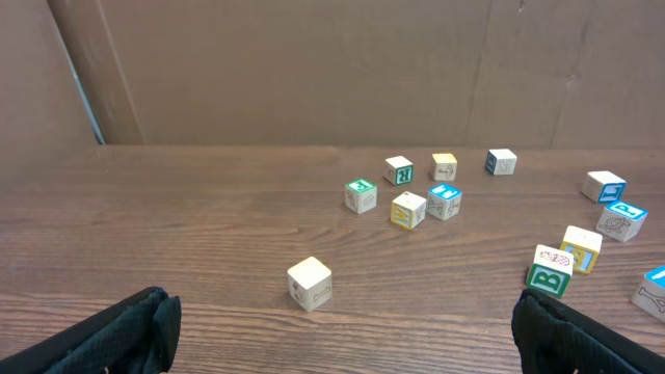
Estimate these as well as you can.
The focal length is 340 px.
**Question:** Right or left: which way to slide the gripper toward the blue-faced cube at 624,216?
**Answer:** right

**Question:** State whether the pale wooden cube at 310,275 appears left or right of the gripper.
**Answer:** left

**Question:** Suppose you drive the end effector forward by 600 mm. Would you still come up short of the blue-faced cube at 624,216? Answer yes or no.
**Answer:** no

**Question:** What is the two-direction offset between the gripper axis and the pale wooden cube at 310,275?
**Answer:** left: 20 mm / down: 128 mm

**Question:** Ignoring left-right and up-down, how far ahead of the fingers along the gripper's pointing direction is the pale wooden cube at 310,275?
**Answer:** 162 mm

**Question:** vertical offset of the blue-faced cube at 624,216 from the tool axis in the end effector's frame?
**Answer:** down: 113 mm

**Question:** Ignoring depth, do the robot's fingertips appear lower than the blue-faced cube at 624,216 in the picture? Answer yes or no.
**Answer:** yes

